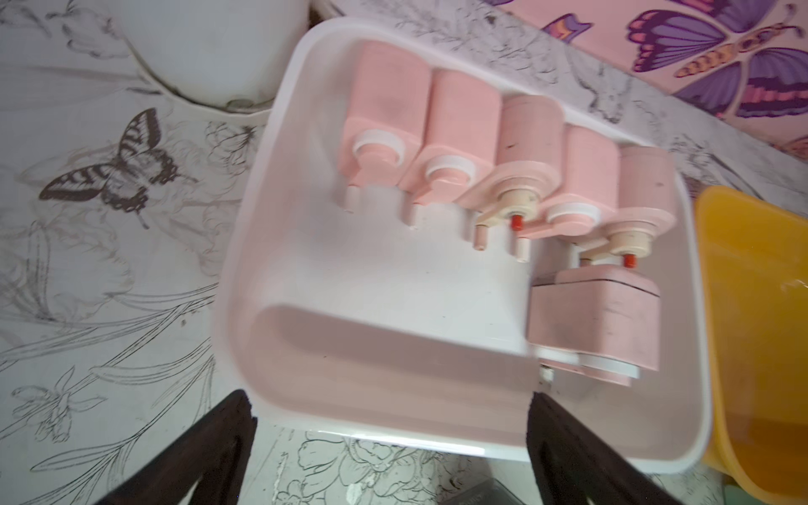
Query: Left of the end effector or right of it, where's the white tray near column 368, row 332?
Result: Left
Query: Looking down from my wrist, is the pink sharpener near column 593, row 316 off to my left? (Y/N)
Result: N
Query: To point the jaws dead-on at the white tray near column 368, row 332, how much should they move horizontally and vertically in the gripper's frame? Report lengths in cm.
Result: Left: 1.7 centimeters, down: 7.0 centimeters
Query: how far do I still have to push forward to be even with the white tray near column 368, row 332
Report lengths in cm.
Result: 11.0 centimeters
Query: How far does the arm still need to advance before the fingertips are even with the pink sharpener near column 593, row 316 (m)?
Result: 0.097 meters
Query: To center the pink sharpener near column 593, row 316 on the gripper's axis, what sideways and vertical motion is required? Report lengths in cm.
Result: Right: 14.5 centimeters, down: 4.5 centimeters
